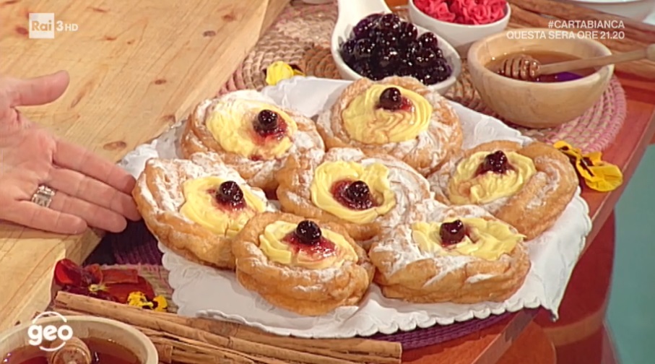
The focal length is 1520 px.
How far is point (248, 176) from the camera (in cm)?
110.2
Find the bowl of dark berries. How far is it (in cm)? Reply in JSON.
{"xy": [393, 51], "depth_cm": 124.5}
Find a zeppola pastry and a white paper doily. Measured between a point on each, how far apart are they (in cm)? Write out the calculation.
Zeppola pastry: at (450, 256), depth ~ 100.9 cm
White paper doily: at (375, 308), depth ~ 99.6 cm
Offset in the image plane ~ 6.0 cm
Depth offset = 100.9 - 99.6 = 1.3 cm
Straight-line distance = sqrt(offset in the image plane**2 + depth offset**2) = sqrt(6.0**2 + 1.3**2) = 6.1 cm
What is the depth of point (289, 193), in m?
1.069
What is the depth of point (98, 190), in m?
1.091
